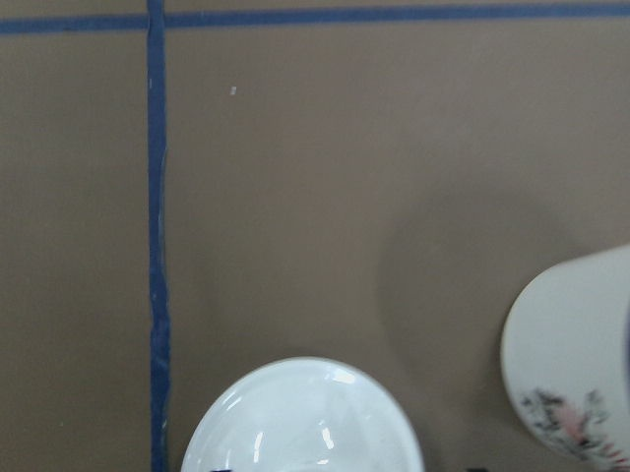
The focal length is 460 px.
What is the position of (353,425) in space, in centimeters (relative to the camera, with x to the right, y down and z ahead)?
(2.1, 10.3, 25.3)

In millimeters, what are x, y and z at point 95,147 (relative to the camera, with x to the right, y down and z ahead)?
(-137, -57, 286)

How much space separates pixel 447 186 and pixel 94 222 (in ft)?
0.741

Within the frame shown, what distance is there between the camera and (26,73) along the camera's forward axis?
11.51 inches

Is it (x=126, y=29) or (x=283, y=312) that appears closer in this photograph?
(x=283, y=312)

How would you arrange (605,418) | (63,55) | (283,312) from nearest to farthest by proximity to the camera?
(605,418) → (283,312) → (63,55)

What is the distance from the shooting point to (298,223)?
290 millimetres

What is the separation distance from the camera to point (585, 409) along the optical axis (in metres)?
0.214

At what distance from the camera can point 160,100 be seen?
11.70 inches

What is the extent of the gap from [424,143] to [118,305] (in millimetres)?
221

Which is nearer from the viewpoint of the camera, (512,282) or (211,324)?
(211,324)

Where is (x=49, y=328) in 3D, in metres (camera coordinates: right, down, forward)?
(-0.149, 0.051, 0.257)

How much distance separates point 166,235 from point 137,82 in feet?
0.348

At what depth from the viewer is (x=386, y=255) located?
0.292 m

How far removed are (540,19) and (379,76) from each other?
0.446 feet

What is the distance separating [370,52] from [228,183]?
0.456ft

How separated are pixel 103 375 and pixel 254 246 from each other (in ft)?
0.363

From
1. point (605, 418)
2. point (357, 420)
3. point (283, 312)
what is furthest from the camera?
point (283, 312)

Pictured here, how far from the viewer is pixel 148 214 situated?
0.916 ft

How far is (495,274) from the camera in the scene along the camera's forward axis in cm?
29.9

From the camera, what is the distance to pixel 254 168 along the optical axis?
0.295m

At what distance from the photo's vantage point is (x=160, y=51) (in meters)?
0.302
